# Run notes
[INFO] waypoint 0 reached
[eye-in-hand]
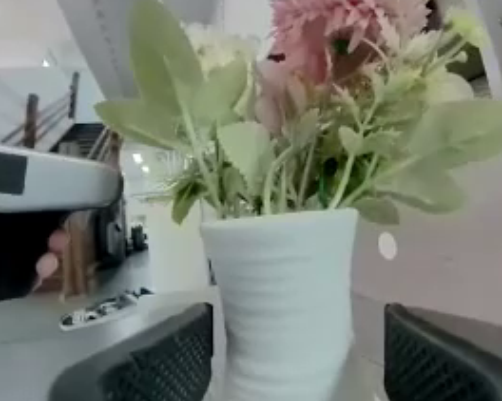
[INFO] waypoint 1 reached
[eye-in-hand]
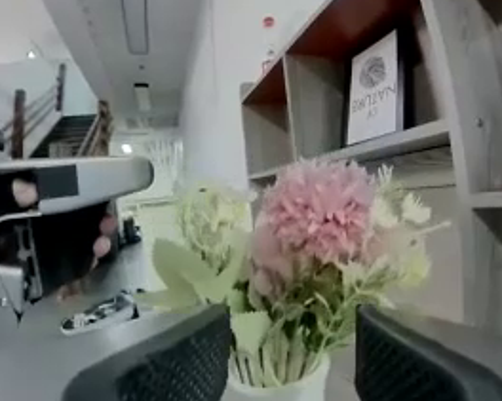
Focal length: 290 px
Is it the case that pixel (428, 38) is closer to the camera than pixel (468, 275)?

no

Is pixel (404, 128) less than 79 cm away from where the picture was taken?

yes

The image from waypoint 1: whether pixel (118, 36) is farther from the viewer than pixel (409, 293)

yes

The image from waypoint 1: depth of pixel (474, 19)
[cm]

It's about 21.1 cm away.

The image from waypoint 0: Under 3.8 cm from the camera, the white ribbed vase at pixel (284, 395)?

no

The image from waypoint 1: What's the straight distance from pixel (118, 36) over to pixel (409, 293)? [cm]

They're about 338.7 cm apart.

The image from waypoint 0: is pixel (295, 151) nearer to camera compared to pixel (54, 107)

yes

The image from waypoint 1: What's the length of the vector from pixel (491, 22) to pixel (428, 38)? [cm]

Straight line: 10.8 cm.

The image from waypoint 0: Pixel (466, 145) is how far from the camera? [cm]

9.0 cm, roughly.

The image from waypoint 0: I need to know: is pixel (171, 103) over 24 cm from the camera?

no

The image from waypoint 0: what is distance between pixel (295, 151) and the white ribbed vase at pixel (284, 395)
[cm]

~8.0 cm

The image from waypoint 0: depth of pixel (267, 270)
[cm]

It's about 8.3 cm away.

